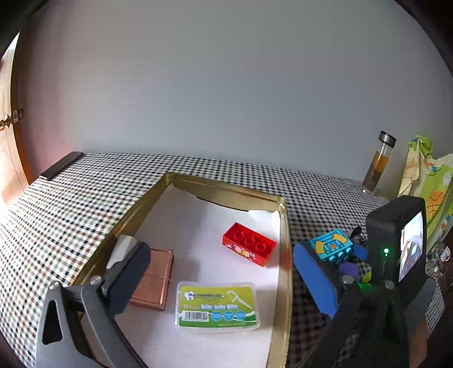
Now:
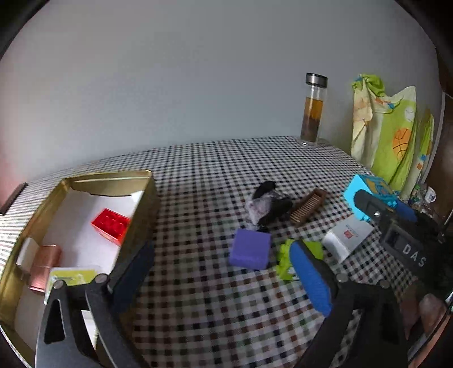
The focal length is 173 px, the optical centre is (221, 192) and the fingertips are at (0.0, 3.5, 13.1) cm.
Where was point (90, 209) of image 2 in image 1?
[201, 214]
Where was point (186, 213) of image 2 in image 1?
[299, 239]
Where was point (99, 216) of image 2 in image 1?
[230, 229]
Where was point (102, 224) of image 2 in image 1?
[237, 239]
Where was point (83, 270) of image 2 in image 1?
[233, 287]
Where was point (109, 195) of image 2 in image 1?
[221, 205]
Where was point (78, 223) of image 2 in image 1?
[187, 227]
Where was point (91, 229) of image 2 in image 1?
[211, 239]
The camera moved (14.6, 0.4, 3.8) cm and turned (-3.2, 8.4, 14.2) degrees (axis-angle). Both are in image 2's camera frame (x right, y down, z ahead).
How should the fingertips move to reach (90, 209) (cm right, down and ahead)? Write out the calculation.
Match in image 1: (201, 214)
Lens distortion: too large to triangulate
Estimated depth: about 21.4 cm
Right of the camera: about -20.6 cm
Down from the camera: about 2.5 cm
Offset = (right, down, depth) - fingertips = (-20.6, 2.5, 21.4) - (0.0, 3.5, 13.1) = (-20.6, -1.0, 8.3) cm
Would closing now pinch that exact spot? no
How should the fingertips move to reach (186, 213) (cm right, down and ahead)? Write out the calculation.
Match in image 1: (299, 239)
Lens distortion: too large to triangulate
Estimated depth: about 22.8 cm
Right of the camera: about -4.8 cm
Down from the camera: about 2.8 cm
Offset = (right, down, depth) - fingertips = (-4.8, 2.8, 22.8) - (0.0, 3.5, 13.1) = (-4.8, -0.7, 9.7) cm
Would closing now pinch that exact spot? no
